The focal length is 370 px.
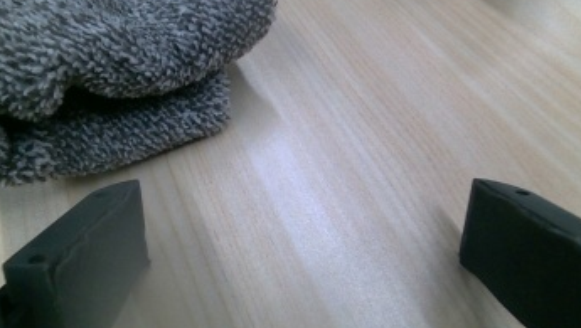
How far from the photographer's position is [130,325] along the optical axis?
8.9 centimetres

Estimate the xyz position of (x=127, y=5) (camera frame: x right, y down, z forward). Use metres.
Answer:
(-0.046, -0.044, 0.101)

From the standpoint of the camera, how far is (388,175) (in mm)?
114

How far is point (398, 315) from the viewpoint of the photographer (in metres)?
0.09

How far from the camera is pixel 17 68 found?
82 mm

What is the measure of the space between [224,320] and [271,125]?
62 mm

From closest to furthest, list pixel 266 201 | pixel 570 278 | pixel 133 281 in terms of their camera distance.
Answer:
pixel 570 278 < pixel 133 281 < pixel 266 201

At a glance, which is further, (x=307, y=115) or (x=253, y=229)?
(x=307, y=115)

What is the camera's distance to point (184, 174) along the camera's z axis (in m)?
0.11

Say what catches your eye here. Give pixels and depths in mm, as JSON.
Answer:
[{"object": "cloth", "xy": [95, 68], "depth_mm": 89}]

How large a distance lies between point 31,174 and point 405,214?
0.342ft

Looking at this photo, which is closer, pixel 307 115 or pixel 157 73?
pixel 157 73

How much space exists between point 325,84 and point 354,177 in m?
0.04

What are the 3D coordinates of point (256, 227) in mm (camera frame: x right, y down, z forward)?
(-10, 18, 104)

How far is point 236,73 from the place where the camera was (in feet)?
0.44

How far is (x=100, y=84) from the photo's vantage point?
0.09 meters

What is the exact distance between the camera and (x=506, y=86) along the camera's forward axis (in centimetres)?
13.3
